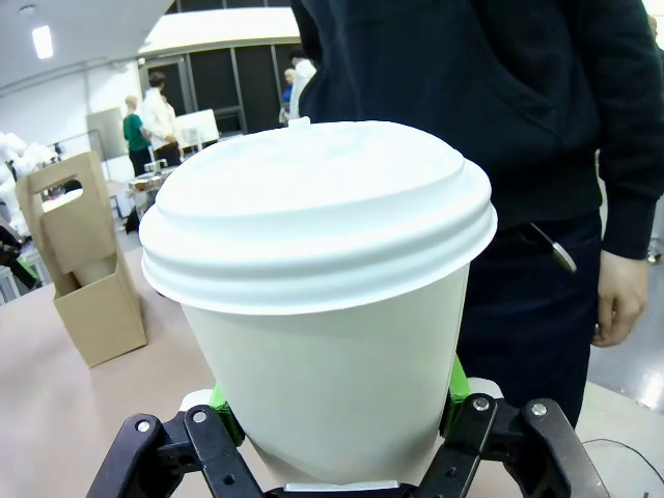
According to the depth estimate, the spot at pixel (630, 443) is 875 mm from the camera.
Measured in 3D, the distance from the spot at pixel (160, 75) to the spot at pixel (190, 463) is 4560 mm.
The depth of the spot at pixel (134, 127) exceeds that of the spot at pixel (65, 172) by 3497 mm.
